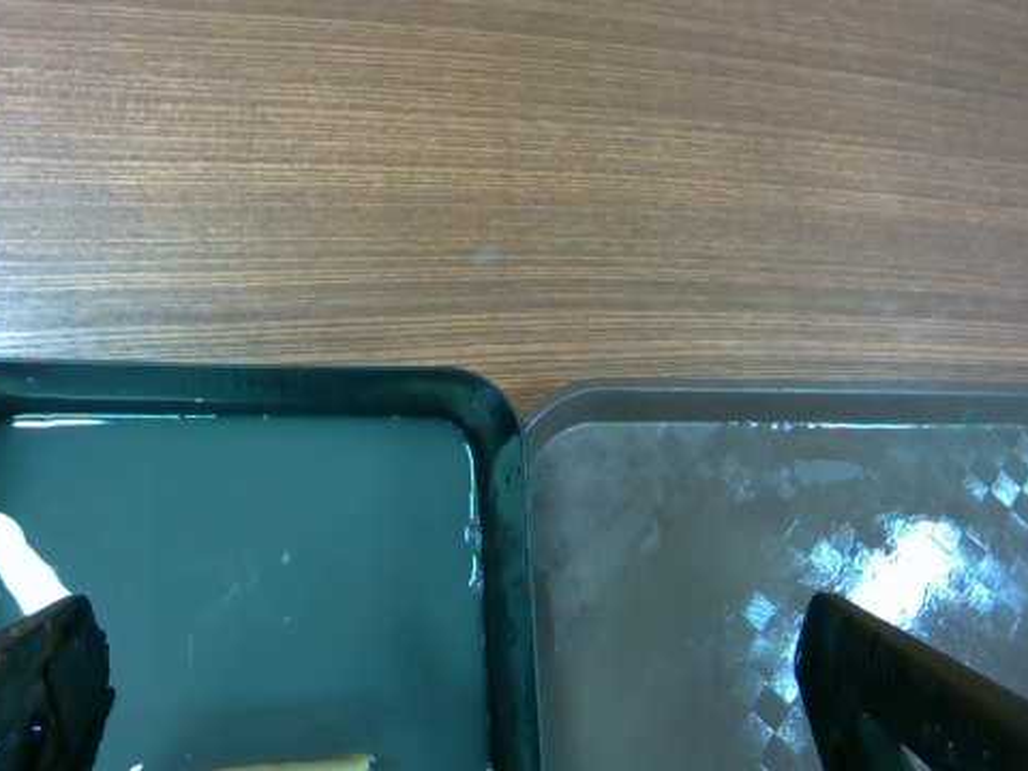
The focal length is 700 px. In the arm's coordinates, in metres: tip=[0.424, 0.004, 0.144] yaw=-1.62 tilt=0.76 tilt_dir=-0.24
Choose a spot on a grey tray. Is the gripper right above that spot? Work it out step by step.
Grey tray: at (733, 534)
Spot straight below the gripper: (370, 607)
Offset right in the image ~ 0.142 m
Offset up in the image ~ 0.028 m
Image right, in the arm's axes = (cos(yaw), sin(yaw)) = (cos(-1.62), sin(-1.62)) = (-0.049, -0.999)
Image up, in the arm's axes = (-sin(yaw), cos(yaw)) = (0.999, -0.049)
Move = offset right * image right + offset up * image up = 0.142 * (-0.049, -0.999) + 0.028 * (0.999, -0.049) = (0.021, -0.143) m
New position = tip + move = (0.424, 0.004) + (0.021, -0.143) = (0.445, -0.139) m
Length of the move = sqrt(0.021**2 + (-0.143)**2) = 0.145 m
Lined up (within 0.02 m)? 0.145 >= 0.02, so no
